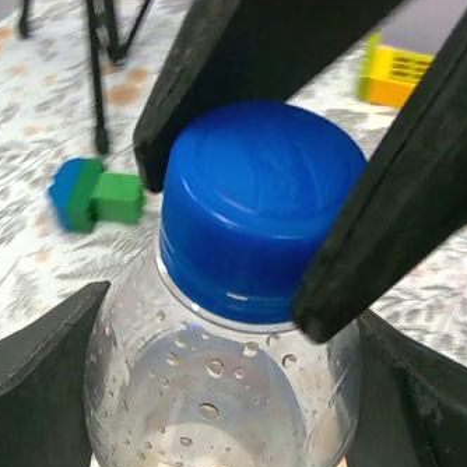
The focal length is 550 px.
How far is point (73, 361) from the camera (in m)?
0.11
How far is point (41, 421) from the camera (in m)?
0.09
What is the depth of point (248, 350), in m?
0.09
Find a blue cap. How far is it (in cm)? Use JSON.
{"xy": [262, 174], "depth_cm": 7.5}
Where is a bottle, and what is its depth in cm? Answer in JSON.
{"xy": [223, 417], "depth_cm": 9.6}
